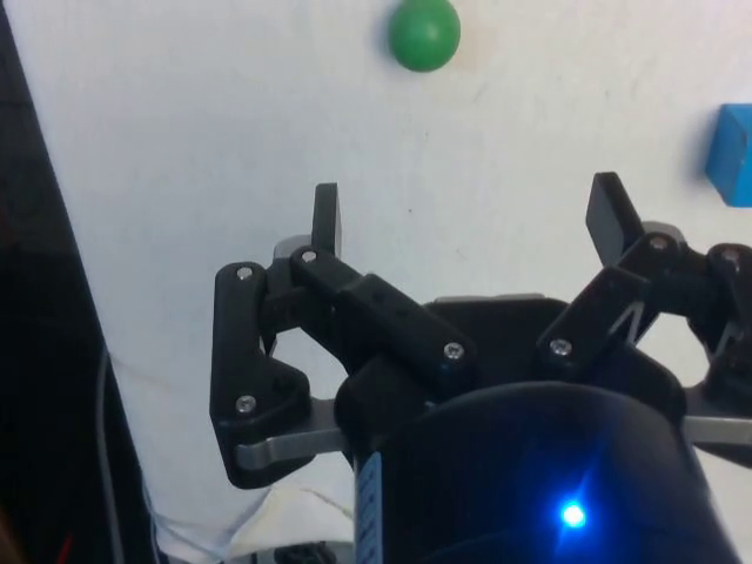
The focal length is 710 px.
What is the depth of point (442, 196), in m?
0.523
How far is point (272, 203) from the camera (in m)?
0.534
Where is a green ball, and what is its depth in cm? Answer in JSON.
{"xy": [423, 33], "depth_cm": 41.2}
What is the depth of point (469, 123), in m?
0.487
